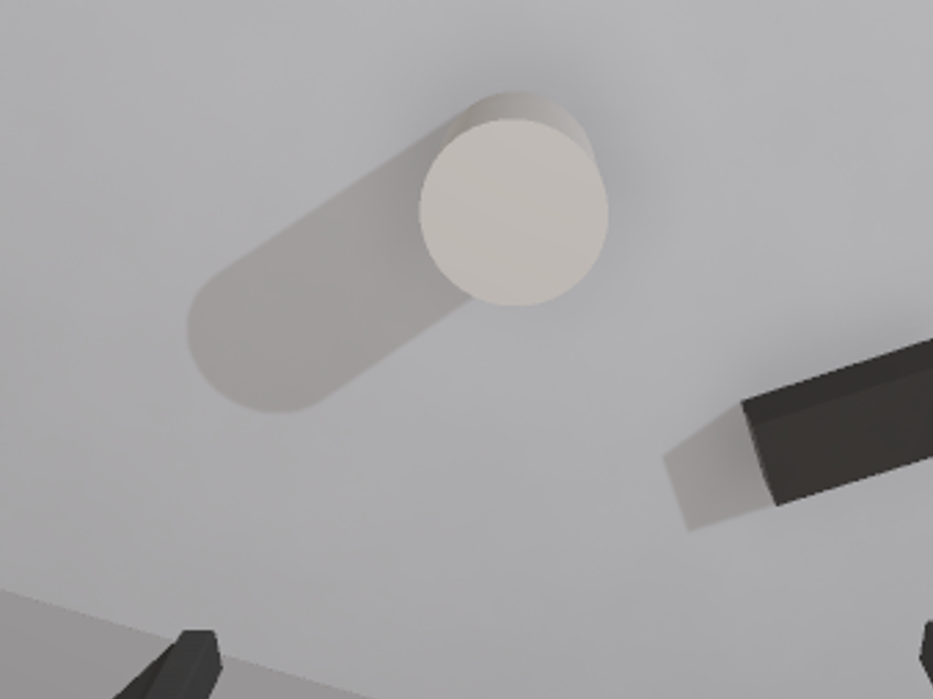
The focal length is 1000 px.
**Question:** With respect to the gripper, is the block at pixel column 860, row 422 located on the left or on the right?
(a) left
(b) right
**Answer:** b

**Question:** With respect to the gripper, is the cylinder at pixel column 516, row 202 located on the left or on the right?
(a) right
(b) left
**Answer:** b

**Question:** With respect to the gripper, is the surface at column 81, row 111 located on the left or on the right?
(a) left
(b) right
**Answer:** a

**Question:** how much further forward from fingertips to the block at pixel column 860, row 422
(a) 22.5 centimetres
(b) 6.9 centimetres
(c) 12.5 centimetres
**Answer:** a

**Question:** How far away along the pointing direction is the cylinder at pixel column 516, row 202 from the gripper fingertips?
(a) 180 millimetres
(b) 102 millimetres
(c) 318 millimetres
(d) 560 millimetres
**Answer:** a

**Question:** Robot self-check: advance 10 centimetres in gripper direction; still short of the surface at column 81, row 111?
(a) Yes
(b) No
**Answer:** a

